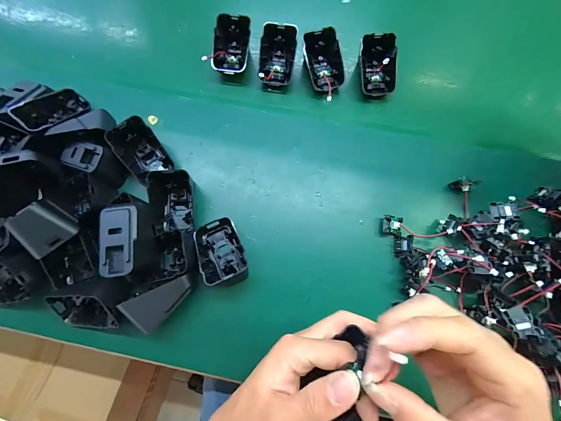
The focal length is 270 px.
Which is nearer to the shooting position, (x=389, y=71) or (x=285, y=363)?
(x=285, y=363)

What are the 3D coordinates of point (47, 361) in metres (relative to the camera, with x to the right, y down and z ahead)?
(-0.487, 0.317, 0.571)

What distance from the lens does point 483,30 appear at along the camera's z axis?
71.9cm

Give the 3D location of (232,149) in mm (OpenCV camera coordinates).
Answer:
(-58, -73, 327)

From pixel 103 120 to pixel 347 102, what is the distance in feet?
0.961

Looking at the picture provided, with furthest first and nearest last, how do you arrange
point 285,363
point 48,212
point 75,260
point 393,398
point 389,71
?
point 389,71 > point 75,260 > point 48,212 > point 285,363 > point 393,398

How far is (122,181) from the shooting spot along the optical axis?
31.4 cm

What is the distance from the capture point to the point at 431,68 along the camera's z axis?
2.682ft

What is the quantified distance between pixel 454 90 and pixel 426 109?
8.3 cm

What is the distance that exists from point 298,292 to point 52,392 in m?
0.633

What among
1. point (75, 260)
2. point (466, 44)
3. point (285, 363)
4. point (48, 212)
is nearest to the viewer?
point (285, 363)

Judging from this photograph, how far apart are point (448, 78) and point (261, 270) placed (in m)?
0.839

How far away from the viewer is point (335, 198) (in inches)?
12.25

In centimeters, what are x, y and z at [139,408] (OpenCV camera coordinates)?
(-35.7, 50.1, 69.1)

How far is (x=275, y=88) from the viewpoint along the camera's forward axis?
350 millimetres

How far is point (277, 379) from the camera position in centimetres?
19.2

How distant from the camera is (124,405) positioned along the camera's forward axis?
603mm

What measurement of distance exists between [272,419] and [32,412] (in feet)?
2.274

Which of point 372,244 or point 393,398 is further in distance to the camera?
point 372,244

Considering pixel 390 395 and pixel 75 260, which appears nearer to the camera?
pixel 390 395

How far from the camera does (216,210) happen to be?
30.4cm

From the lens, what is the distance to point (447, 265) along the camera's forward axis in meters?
0.274

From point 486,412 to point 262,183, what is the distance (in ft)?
0.836
